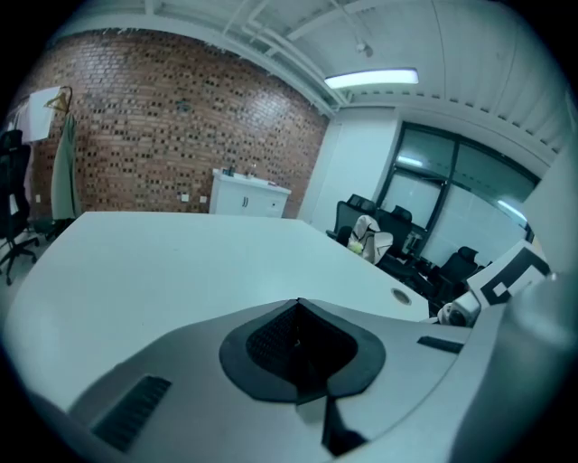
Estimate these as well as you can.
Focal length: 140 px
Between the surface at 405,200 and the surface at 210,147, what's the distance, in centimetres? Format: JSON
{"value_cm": 289}

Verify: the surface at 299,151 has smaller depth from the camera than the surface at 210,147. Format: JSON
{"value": false}

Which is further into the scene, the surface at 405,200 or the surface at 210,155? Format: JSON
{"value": "surface at 405,200"}

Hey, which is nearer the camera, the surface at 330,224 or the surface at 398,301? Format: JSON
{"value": "surface at 398,301"}

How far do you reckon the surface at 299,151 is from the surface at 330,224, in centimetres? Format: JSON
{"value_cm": 144}

